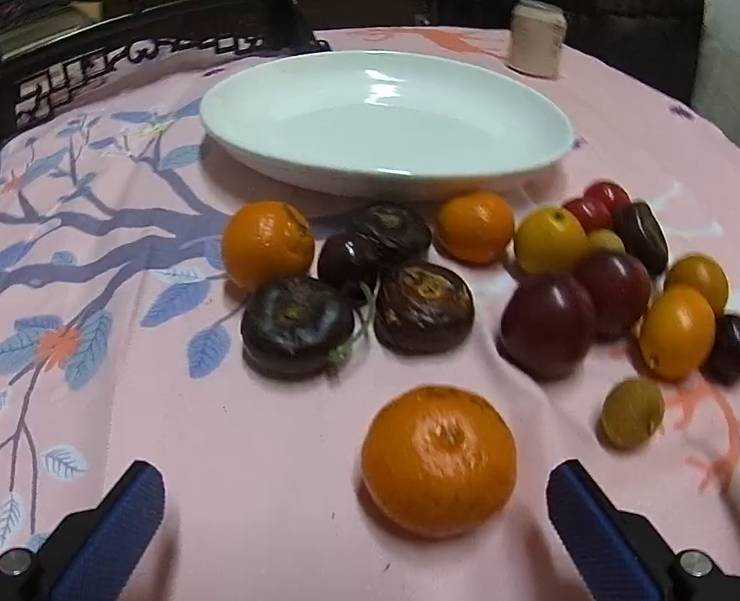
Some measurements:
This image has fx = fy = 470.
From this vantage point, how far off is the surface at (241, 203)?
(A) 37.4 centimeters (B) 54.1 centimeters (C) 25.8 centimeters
(C) 25.8 centimeters
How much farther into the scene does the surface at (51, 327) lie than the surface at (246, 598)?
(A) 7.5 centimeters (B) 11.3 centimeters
(A) 7.5 centimeters
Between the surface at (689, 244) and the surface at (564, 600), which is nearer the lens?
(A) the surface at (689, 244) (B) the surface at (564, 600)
(B) the surface at (564, 600)
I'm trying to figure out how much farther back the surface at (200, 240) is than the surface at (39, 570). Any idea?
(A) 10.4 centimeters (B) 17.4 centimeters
(B) 17.4 centimeters
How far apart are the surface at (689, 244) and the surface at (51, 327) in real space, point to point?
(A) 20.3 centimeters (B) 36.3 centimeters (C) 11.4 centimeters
(B) 36.3 centimeters
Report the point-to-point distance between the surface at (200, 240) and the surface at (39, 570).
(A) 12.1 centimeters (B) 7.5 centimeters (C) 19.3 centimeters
(C) 19.3 centimeters
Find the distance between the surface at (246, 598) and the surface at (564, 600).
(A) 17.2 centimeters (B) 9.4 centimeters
(B) 9.4 centimeters
